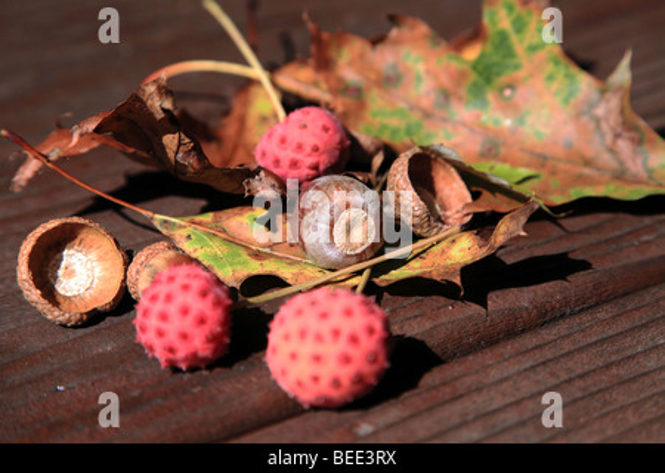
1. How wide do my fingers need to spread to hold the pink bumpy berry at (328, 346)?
18 mm
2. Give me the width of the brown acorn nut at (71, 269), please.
18 mm
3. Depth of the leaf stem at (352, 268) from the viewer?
190 mm
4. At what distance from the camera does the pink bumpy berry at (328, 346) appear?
168 mm
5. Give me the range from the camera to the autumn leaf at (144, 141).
205 mm
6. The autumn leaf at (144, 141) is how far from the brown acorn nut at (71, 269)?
26 mm
